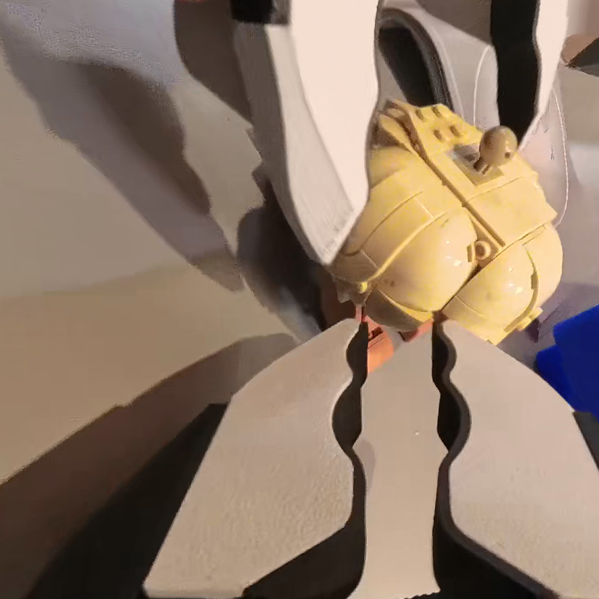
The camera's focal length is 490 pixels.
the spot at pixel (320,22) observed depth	0.10 meters
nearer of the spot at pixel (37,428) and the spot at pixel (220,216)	the spot at pixel (37,428)
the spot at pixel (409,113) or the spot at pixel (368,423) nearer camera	the spot at pixel (409,113)
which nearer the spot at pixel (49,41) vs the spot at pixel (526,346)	the spot at pixel (49,41)
